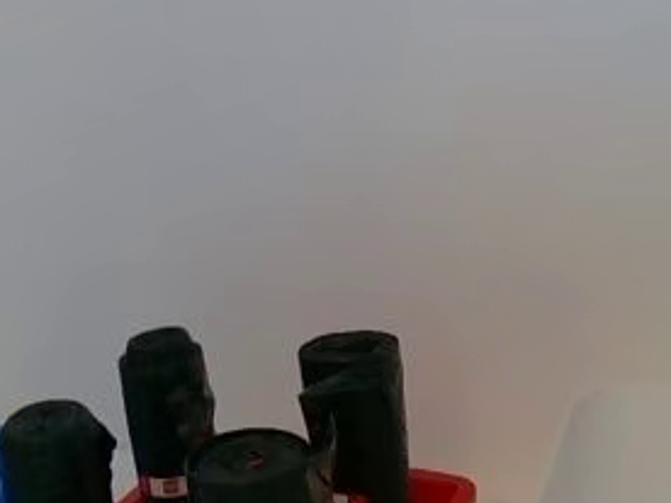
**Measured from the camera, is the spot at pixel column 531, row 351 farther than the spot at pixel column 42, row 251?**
no

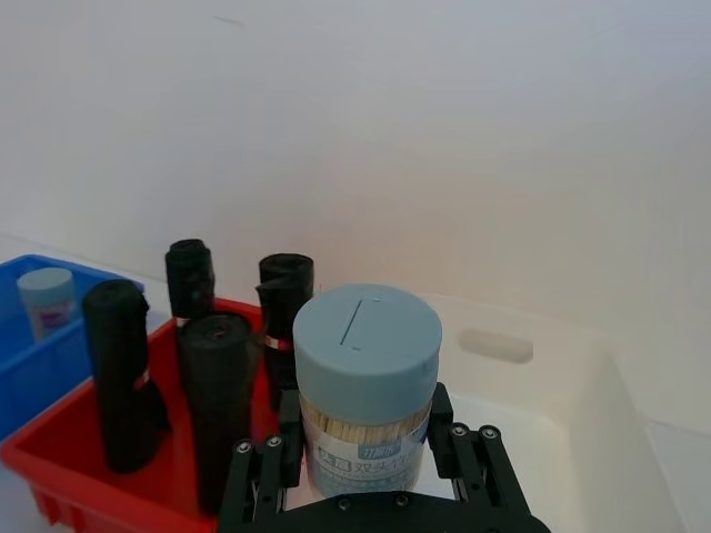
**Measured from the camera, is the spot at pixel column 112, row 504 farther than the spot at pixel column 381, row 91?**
no

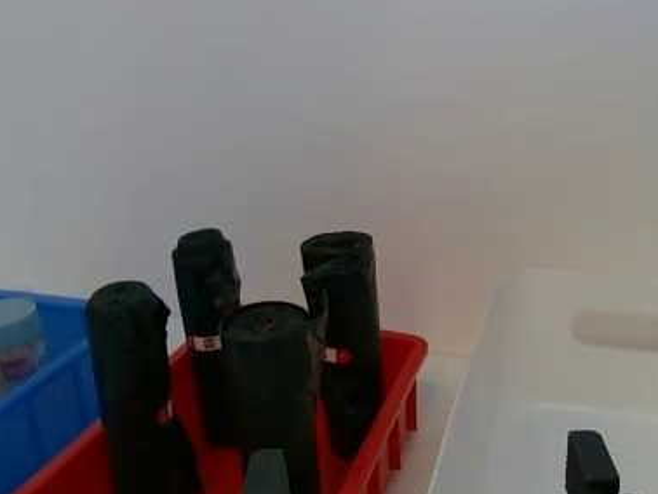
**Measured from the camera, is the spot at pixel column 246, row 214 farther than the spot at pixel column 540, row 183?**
yes

